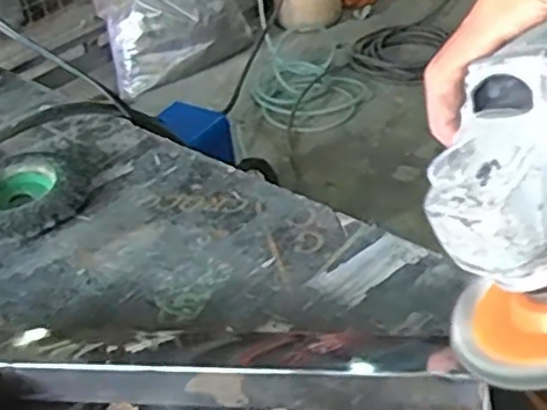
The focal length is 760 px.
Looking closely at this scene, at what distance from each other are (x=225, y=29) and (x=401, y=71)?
1.884 feet

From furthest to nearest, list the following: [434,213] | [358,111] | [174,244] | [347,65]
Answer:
1. [347,65]
2. [358,111]
3. [174,244]
4. [434,213]

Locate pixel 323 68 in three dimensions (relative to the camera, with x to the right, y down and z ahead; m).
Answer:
(0.146, -0.395, 2.201)

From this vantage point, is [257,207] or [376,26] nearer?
[257,207]

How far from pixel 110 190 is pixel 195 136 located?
0.948 m

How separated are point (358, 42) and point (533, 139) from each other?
2.131 metres

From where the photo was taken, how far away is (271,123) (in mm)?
1997

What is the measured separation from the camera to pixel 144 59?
2.226 metres

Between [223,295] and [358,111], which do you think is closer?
[223,295]

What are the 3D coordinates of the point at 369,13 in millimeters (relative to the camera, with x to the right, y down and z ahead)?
(321, -644, 2551)

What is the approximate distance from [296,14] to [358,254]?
77.38 inches

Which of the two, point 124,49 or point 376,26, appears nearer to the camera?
point 124,49

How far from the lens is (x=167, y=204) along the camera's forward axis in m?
0.485

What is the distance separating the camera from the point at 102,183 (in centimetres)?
50.9

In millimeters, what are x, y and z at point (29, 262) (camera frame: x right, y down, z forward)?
(-146, 34, 449)

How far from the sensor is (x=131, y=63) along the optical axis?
2.225 metres

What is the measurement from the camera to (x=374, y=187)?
1.711 metres

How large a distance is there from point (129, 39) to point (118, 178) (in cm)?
177.5

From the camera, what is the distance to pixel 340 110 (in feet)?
6.604

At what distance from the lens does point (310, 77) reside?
2.162 meters

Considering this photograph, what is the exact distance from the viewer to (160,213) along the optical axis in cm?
47.6

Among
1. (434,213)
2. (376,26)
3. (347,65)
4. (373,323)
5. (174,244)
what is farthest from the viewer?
(376,26)

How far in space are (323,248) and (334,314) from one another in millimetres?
52
